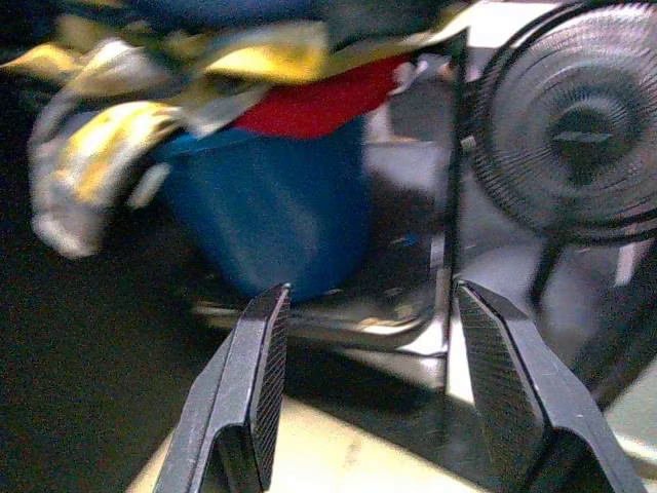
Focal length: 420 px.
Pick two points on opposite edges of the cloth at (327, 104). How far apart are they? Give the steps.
Real size ≈ 14.3 cm
Edges: (238, 127), (395, 87)
Apparent size = sqrt((395 - 238)^2 + (127 - 87)^2) = 162 px
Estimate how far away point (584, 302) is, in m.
0.828
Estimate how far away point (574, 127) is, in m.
0.562
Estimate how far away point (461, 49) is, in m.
0.413
